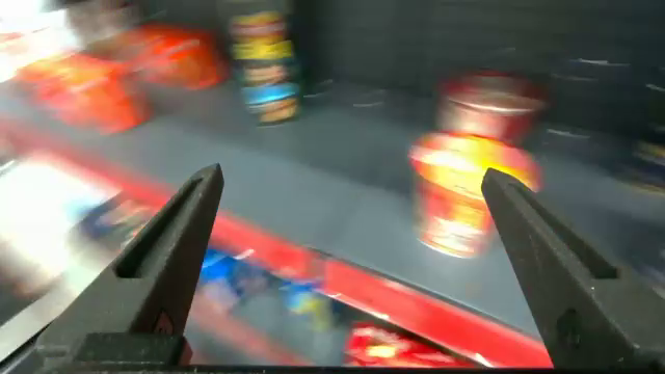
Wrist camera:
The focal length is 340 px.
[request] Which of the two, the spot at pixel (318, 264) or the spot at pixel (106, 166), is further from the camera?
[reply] spot at pixel (106, 166)
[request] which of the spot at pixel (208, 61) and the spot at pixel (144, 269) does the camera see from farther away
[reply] spot at pixel (208, 61)
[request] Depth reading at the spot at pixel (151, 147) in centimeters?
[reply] 53.9
